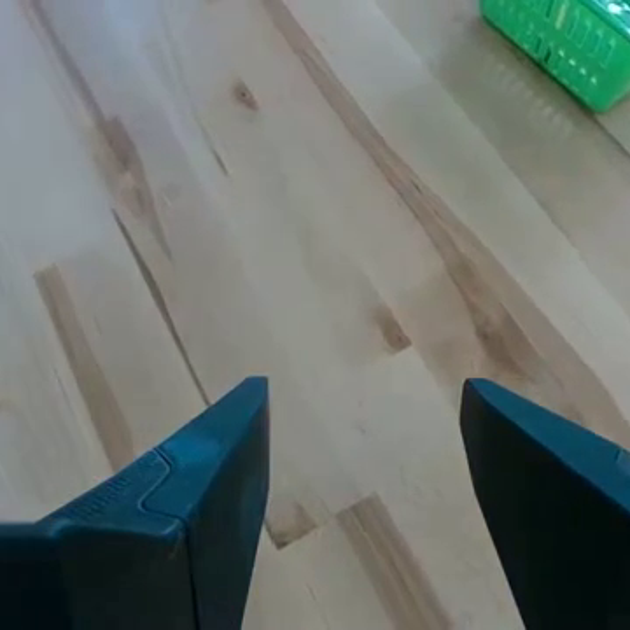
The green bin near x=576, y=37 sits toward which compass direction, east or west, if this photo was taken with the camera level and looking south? West
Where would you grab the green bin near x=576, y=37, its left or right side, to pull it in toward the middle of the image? Left
